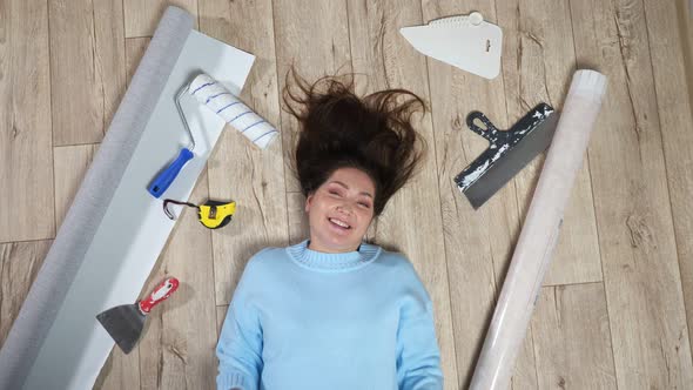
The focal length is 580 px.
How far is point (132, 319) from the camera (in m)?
1.40
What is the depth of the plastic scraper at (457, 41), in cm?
151.7
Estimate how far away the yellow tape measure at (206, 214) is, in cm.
140.9
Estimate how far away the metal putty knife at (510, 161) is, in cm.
148.5
